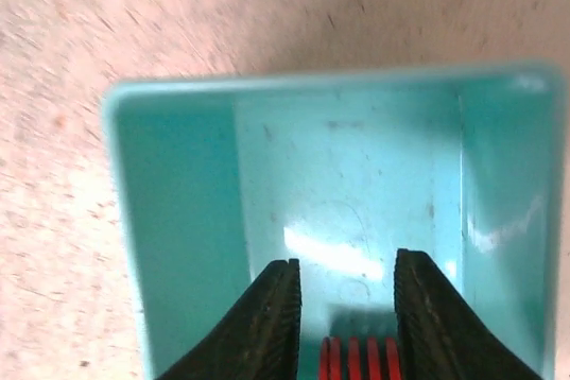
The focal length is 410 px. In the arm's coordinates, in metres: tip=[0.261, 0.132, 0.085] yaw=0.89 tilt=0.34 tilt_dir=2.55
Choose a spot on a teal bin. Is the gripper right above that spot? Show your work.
Teal bin: at (331, 171)
Spot straight below the gripper: (348, 190)
Error right in the picture ≈ -0.006 m
Error up in the picture ≈ 0.008 m
Picture right, in the arm's axes = (cos(yaw), sin(yaw)) = (cos(0.89), sin(0.89)) = (0.629, 0.777)
Picture up, in the arm's axes = (-sin(yaw), cos(yaw)) = (-0.777, 0.629)
Move = error right × picture right + error up × picture up = -0.006 × (0.629, 0.777) + 0.008 × (-0.777, 0.629) = (-0.010, 0.000) m
Goal = tip + move = (0.261, 0.132) + (-0.010, 0.000) = (0.251, 0.132) m
Distance to move = √((-0.010)² + 0.000²) = 0.010 m
Lined up (within 0.02 m)? 0.010 < 0.02, so yes
